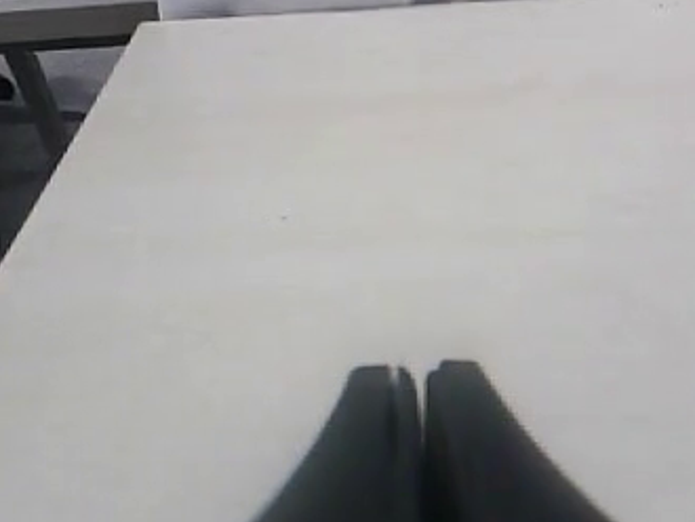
Input: Give the 3D distance separating the surface at 466,299 and the surface at 159,158. Use m. Return JSON.
Output: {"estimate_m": 0.200}
Input: distance from camera to the surface at 308,45? Use m. Return JSON.
Output: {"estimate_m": 0.620}
Input: camera to the surface at 616,352 distance pls
Use m. Return JSON.
Output: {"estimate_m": 0.382}
Input: distance the surface at 308,45 and the surface at 632,440
Use m. Return JSON.
Output: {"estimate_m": 0.353}
